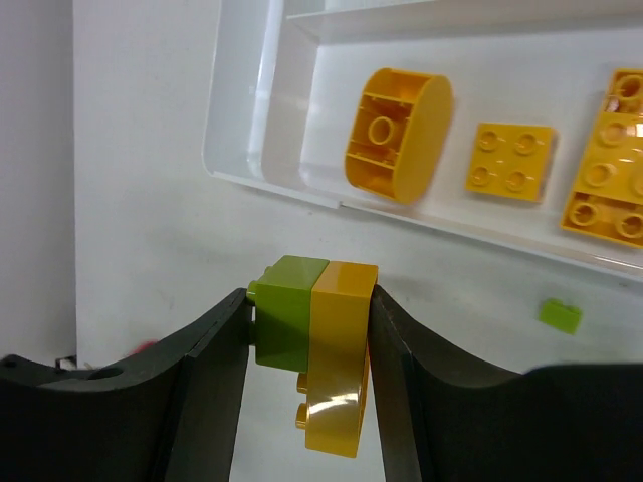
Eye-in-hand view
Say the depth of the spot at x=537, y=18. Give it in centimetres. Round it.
Roughly 18 centimetres from the viewpoint.
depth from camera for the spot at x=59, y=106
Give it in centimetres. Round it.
62 centimetres.
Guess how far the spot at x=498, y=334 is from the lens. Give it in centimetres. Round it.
20 centimetres or so.
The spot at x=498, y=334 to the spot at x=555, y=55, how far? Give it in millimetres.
I get 135 millimetres.
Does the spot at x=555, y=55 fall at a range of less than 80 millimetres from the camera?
no
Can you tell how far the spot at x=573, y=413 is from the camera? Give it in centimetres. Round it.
Approximately 3 centimetres.
